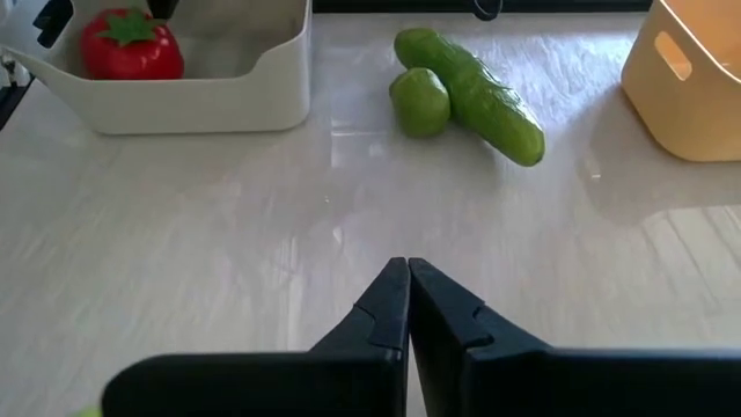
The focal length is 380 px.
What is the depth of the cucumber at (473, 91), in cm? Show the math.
True span ≈ 4.2 cm
Edge pixels: (452, 115), (490, 73)
Apparent span = √((490 − 452)² + (115 − 73)²) = 57 px
Depth = focal length × true span / apparent span = 380 × 4.2 / 57 = 28.0 cm
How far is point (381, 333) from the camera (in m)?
0.063
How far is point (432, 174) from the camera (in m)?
0.291
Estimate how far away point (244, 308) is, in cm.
23.2
